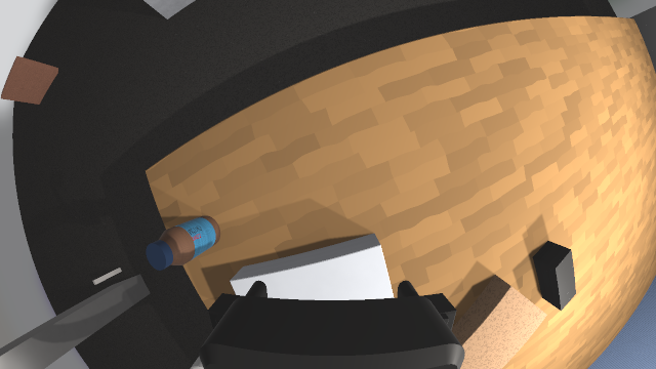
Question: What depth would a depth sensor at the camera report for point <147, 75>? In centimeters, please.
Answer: 115.6

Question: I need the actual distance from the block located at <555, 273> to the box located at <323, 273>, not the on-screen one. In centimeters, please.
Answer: 36.2

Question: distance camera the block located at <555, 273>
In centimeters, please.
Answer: 23.4

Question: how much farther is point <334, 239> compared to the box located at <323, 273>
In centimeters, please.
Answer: 4.6

